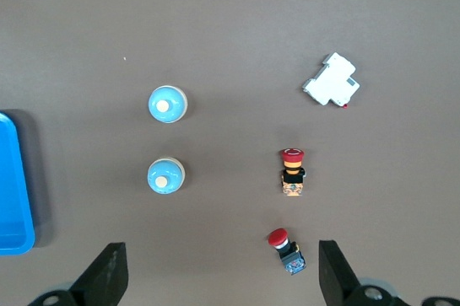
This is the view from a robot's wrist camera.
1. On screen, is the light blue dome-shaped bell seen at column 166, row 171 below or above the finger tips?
The light blue dome-shaped bell seen at column 166, row 171 appears above the finger tips in the shot.
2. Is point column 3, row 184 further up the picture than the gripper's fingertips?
Yes.
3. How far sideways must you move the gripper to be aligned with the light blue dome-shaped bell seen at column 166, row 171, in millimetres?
Approximately 116mm left.
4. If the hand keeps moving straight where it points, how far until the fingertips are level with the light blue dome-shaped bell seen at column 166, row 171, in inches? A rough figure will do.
About 15in, forward only.
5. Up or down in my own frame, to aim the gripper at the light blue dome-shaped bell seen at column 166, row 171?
It's down in the gripper's frame.
